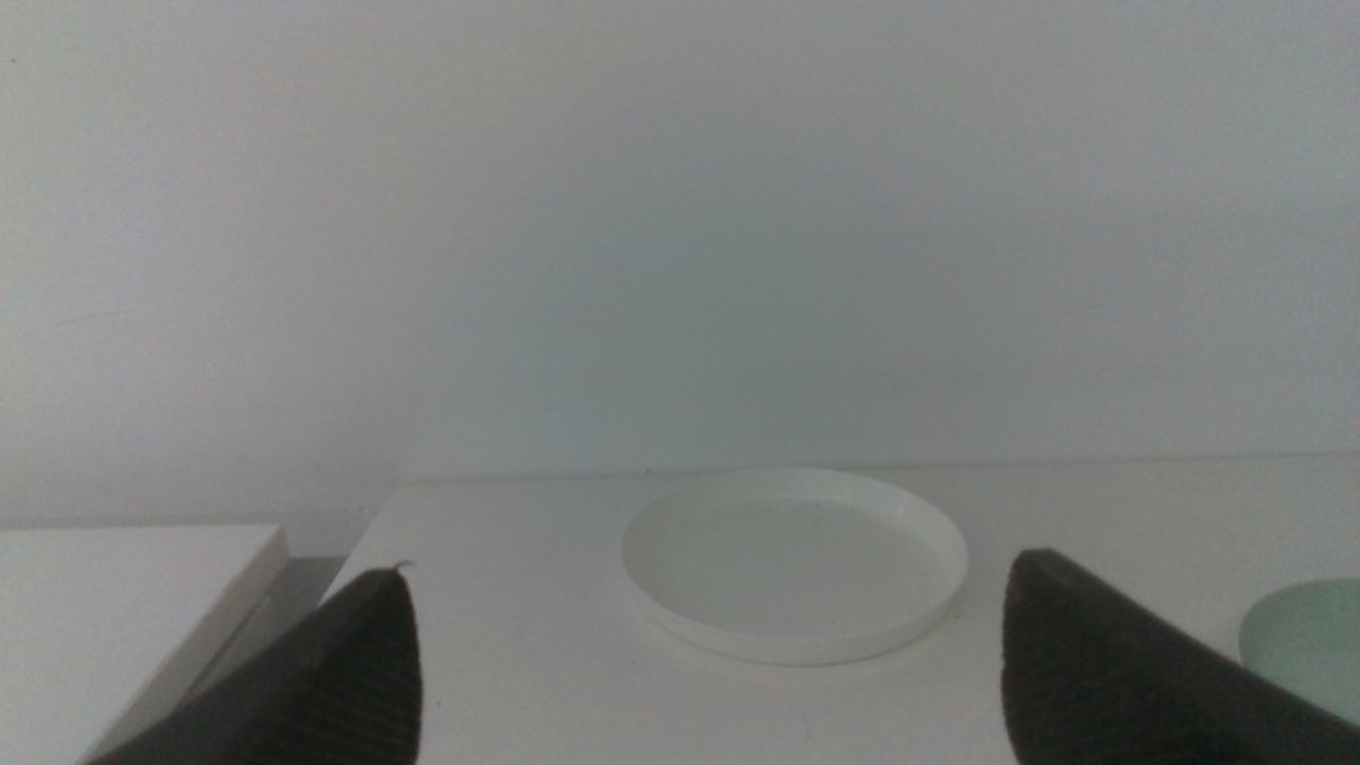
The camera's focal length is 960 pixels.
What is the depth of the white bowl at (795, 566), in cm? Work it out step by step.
Real size ≈ 18.0 cm
Edges: (625, 567), (965, 567)
Apparent size = 965 - 625 = 340 px
Distance from the camera = focal length · real size / apparent size = 960 · 18.0 / 340 = 50.8 cm
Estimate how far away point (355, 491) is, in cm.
67.0
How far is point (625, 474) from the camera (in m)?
0.662
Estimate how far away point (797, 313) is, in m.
0.623
